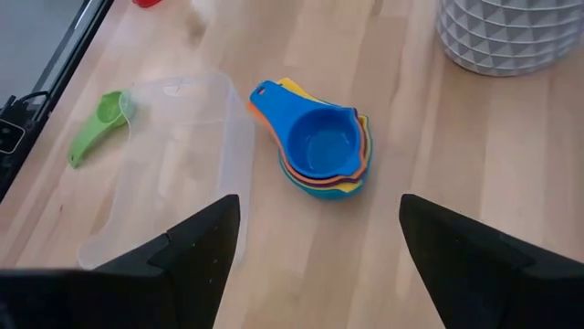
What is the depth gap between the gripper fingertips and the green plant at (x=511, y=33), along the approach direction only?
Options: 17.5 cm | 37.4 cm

17.5 cm

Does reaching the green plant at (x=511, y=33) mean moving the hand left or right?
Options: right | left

right

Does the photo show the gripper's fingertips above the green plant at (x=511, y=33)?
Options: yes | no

no

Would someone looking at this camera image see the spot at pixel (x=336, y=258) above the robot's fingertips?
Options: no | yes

no

